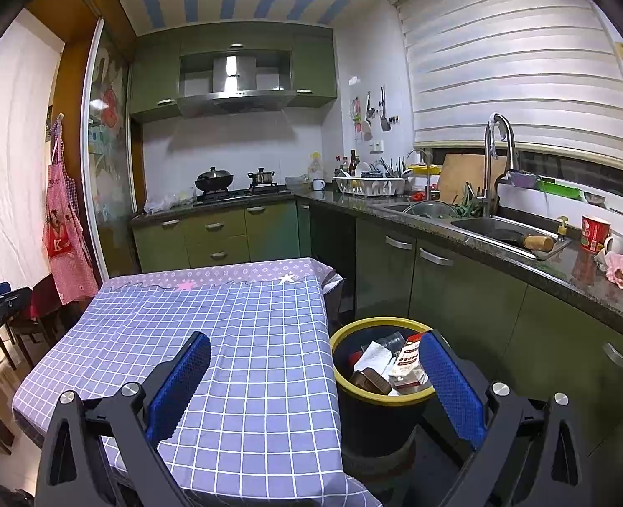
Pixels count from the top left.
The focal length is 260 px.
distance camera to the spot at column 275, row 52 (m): 1.67
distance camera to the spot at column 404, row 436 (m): 0.40
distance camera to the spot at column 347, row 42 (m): 1.68
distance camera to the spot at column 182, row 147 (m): 1.95
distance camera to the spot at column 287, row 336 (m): 0.42
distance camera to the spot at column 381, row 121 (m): 1.63
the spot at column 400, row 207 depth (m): 1.16
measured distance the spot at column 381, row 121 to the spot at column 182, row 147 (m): 1.66
